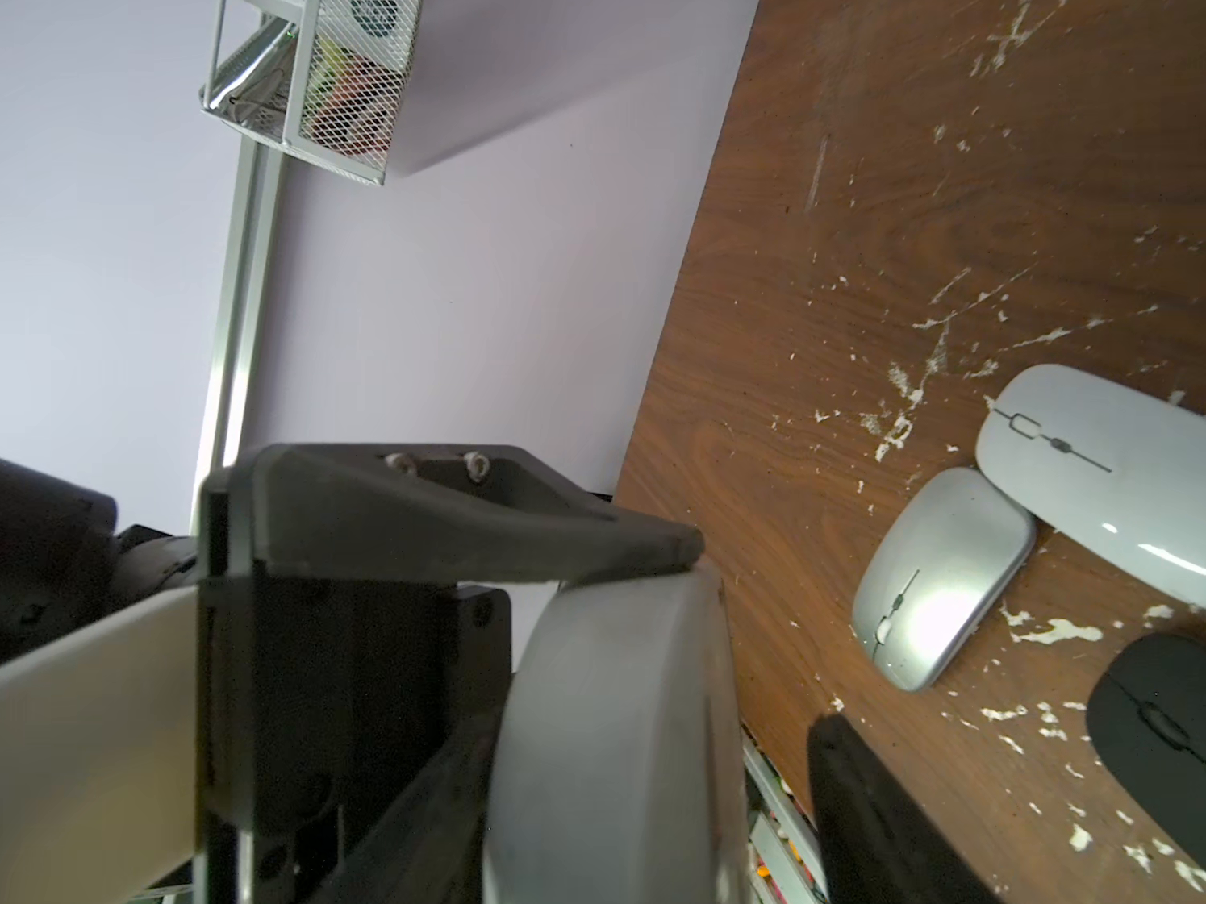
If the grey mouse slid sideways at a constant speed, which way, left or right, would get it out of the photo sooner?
Right.
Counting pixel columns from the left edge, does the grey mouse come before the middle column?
No.
